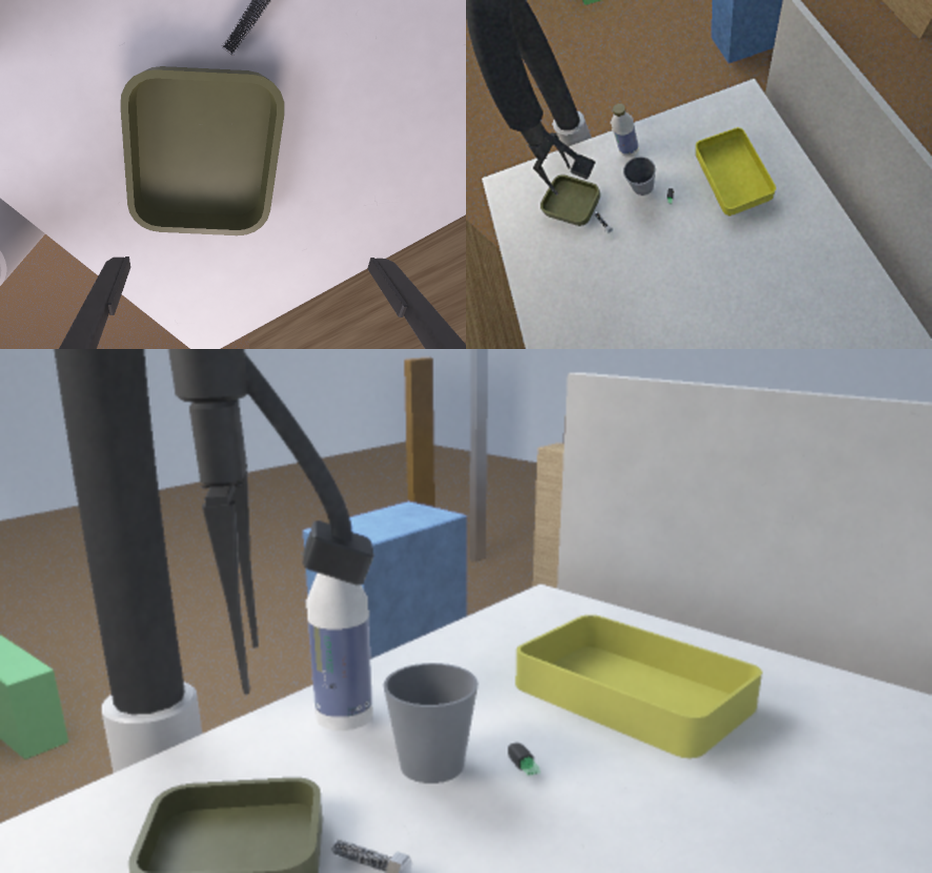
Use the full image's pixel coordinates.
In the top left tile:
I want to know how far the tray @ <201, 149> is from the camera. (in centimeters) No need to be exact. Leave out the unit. 24
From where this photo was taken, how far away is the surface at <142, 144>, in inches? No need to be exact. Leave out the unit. 9
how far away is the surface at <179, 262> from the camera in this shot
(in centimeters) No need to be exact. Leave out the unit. 29
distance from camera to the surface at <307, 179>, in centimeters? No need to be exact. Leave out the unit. 26
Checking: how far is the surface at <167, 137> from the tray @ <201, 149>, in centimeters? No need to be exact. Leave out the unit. 3
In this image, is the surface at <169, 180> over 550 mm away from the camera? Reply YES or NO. NO.
